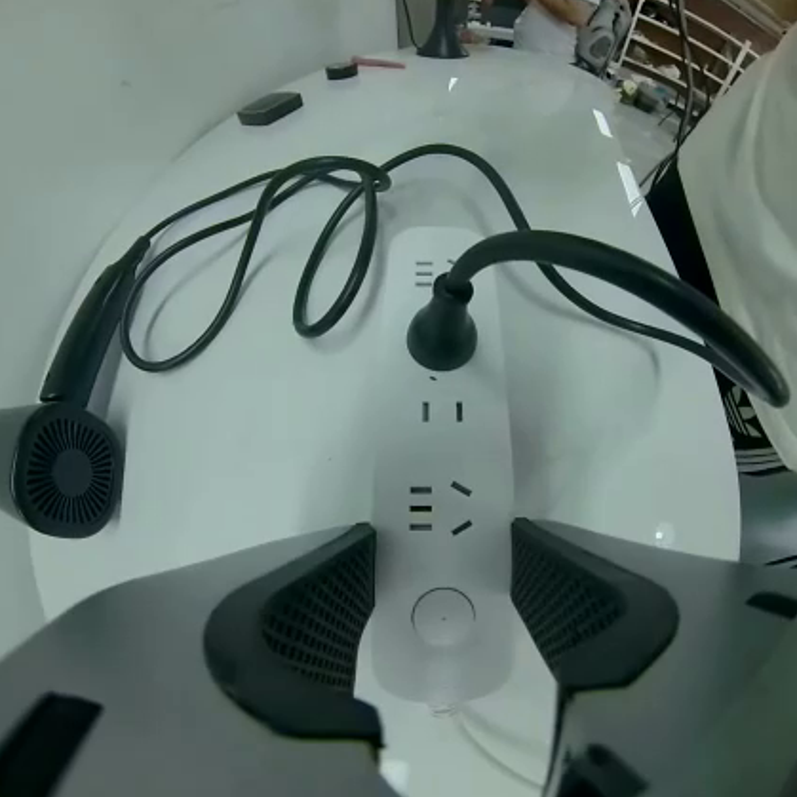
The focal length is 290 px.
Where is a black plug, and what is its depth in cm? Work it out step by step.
Location: (442, 339)
Edges: (421, 312), (477, 340)
Size in the image = √((477 − 421)² + (340 − 312)²) = 63 px
True size ≈ 2.6 cm
Distance from the camera = focal length × true size ÷ size in the image = 290 × 2.6 ÷ 63 = 12.0 cm
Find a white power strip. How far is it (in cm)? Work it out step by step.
Location: (442, 487)
Edges: (376, 464), (512, 469)
Size in the image = √((512 − 376)² + (469 − 464)²) = 136 px
True size ≈ 5.5 cm
Distance from the camera = focal length × true size ÷ size in the image = 290 × 5.5 ÷ 136 = 11.7 cm
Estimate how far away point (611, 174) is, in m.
0.22
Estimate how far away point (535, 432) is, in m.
0.14
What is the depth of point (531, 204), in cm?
19.2
